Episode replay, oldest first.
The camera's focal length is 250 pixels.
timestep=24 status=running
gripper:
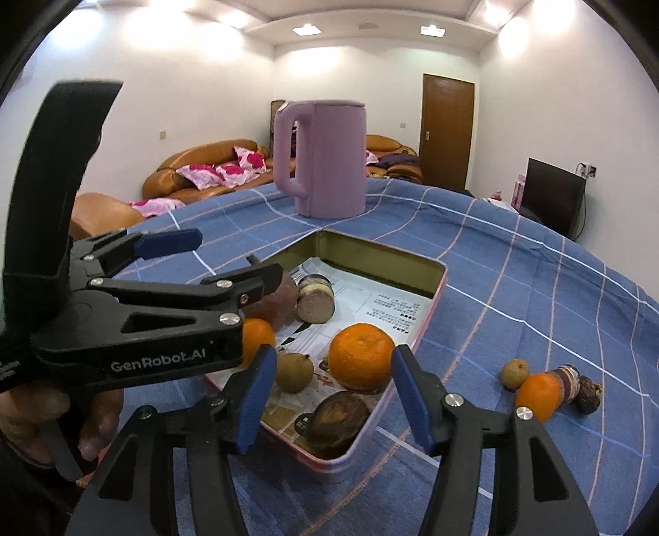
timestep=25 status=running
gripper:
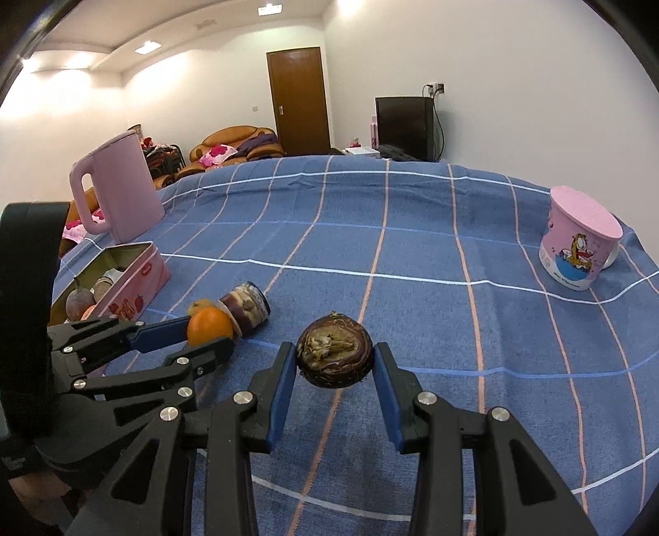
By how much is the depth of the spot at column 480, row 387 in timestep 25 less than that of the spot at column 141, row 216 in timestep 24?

0.77 m

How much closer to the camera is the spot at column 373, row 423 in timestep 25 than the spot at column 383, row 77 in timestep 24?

2.93 m

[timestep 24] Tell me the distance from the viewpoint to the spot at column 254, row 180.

2.48 m

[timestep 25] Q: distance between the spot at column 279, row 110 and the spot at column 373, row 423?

4.50 m

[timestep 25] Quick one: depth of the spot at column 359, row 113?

2.53 m

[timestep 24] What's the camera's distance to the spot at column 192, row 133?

2.31 m

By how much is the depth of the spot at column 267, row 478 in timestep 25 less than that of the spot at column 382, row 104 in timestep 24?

3.23 m

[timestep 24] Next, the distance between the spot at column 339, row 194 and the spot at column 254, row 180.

2.42 m

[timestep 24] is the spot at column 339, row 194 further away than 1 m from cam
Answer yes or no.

no

